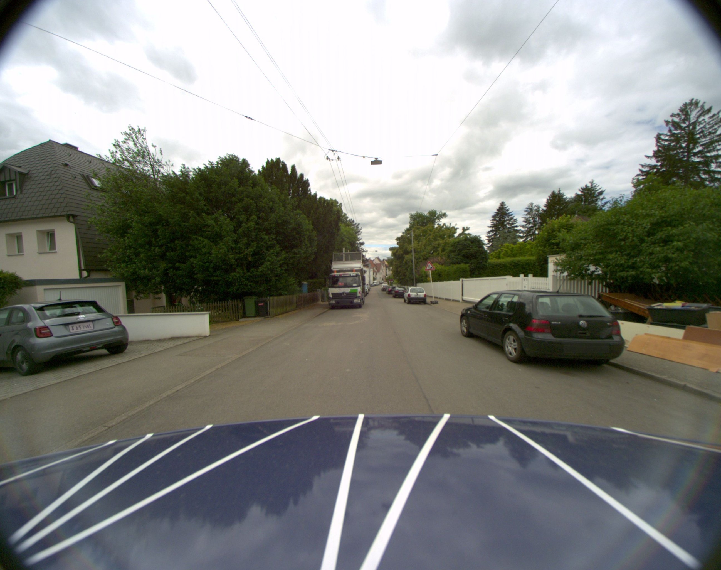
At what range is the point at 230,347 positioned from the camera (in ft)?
23.5

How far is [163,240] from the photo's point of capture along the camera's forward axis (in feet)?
36.7

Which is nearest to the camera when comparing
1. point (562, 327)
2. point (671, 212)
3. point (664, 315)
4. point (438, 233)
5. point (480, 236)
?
point (562, 327)

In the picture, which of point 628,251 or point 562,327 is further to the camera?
point 628,251

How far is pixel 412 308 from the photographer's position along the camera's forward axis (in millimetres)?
17229

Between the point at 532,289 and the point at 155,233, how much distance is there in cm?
1680

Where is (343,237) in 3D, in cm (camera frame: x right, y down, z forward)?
(-198, -540, 2730)

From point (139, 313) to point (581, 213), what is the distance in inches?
3246

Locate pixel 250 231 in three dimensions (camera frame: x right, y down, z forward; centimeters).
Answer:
(-475, -241, 1077)

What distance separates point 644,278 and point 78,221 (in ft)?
74.3

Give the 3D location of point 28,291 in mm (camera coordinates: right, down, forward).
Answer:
(-11162, 132, 8476)

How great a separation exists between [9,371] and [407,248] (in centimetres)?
4001

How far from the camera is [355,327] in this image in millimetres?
10239

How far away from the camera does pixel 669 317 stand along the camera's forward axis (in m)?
5.01

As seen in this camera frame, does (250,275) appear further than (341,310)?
No

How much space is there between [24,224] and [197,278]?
1144 centimetres

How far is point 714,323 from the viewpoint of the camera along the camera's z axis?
4.58 metres

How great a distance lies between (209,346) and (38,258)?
14.4 metres

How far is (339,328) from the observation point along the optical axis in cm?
1003

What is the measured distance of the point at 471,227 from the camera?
1560 inches

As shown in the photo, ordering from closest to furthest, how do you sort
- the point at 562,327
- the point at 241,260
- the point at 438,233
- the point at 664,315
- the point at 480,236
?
the point at 562,327 → the point at 664,315 → the point at 241,260 → the point at 480,236 → the point at 438,233

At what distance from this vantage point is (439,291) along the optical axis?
2507 cm

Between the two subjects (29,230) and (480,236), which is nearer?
(29,230)
